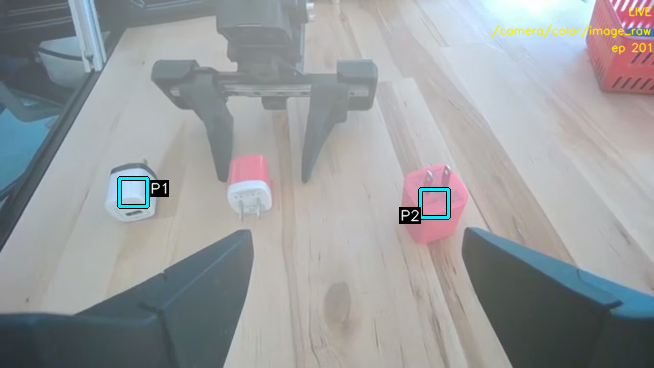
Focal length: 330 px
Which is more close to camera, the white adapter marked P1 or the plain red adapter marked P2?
plain red adapter
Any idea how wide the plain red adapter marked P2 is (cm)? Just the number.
4.6
